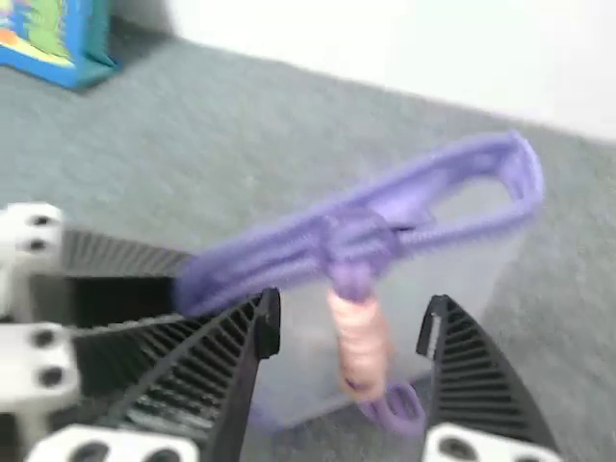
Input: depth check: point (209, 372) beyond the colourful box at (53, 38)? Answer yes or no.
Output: no
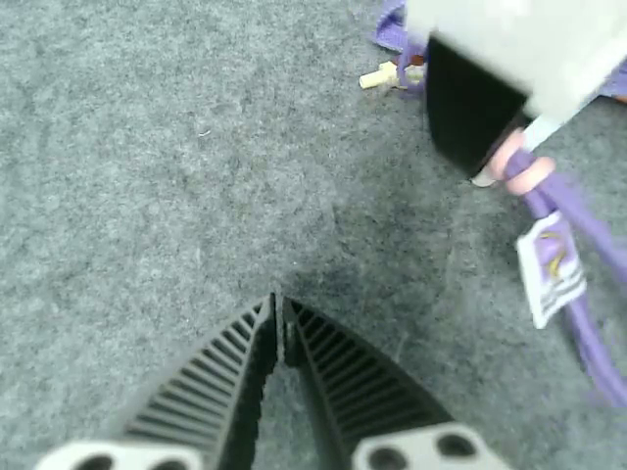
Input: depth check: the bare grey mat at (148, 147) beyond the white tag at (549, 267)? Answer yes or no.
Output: yes
